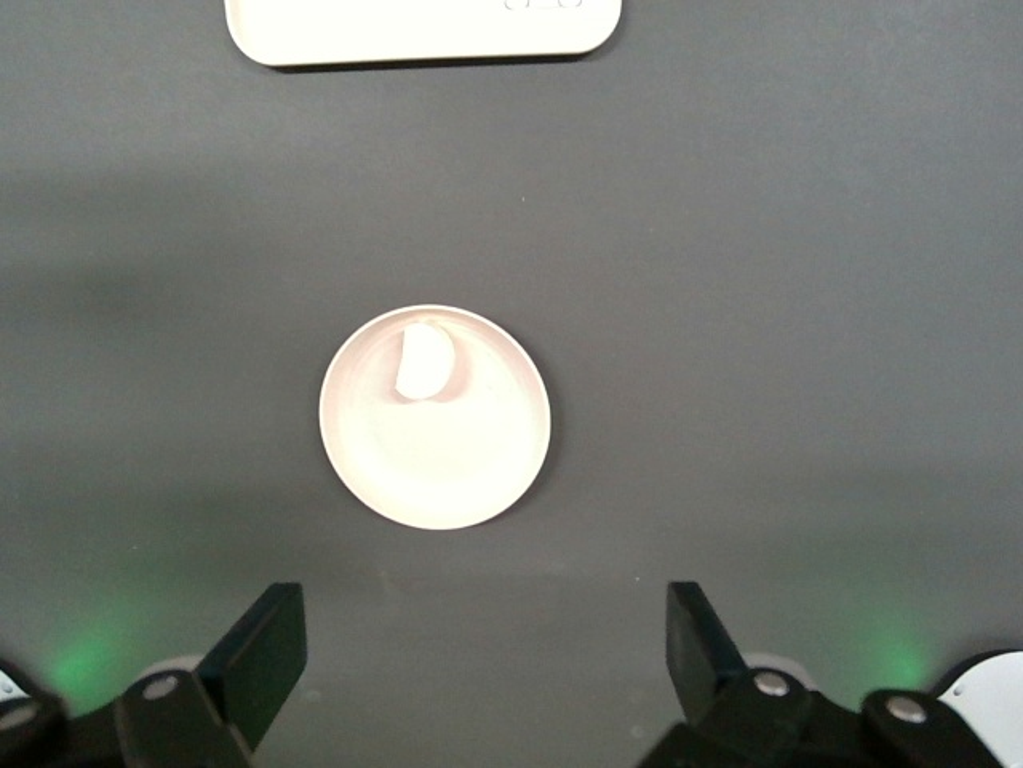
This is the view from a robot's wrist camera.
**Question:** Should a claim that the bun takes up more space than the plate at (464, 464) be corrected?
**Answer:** Yes.

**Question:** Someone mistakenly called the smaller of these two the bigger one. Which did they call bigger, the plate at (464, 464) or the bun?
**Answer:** The bun.

